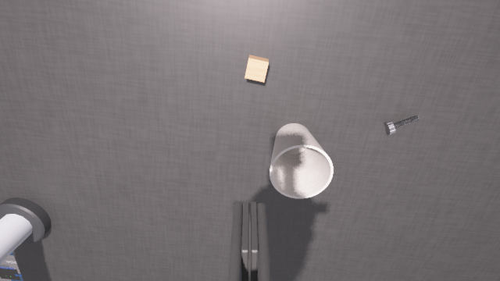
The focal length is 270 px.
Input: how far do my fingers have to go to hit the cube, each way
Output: right 0.008 meters, up 0.016 meters and forward 0.256 meters
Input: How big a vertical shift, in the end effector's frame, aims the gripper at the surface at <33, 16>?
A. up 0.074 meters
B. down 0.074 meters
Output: A. up 0.074 meters
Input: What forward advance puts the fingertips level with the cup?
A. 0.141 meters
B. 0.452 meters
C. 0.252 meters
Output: C. 0.252 meters
